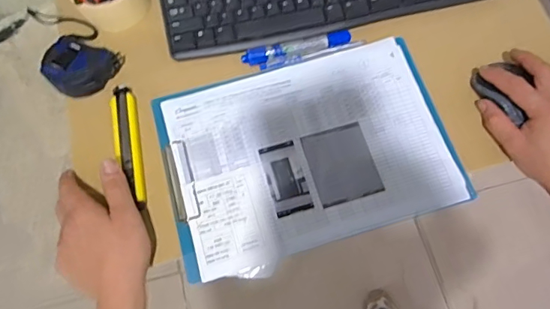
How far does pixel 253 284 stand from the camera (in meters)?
1.47

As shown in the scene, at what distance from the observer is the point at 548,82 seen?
484 millimetres

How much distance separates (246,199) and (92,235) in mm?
154

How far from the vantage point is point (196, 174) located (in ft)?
1.70

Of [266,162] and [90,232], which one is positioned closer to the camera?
[90,232]

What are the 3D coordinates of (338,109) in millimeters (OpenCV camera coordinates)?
(77, -53, 545)

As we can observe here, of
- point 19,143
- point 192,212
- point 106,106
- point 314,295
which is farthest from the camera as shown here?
point 19,143

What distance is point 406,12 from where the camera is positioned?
0.58m

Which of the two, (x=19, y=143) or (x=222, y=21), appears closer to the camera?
(x=222, y=21)

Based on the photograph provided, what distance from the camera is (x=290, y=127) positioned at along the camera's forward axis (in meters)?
0.54

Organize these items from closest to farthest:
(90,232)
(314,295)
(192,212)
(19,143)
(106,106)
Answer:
(90,232) → (192,212) → (106,106) → (314,295) → (19,143)

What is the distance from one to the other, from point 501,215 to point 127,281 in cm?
132.2

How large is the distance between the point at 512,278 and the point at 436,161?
114.8 centimetres

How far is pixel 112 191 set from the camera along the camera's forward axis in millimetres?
476

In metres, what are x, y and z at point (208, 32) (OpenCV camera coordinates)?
(-0.079, -0.148, 0.573)

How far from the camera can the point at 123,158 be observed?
52.2cm

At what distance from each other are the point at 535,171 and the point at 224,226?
0.34 metres

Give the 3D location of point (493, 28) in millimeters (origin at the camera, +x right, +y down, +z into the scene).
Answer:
(297, -170, 612)

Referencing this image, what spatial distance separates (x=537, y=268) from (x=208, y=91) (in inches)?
50.90

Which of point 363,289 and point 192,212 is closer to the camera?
point 192,212

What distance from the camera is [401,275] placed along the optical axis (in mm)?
1527

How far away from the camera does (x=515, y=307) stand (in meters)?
1.41

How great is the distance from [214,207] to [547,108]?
1.196ft
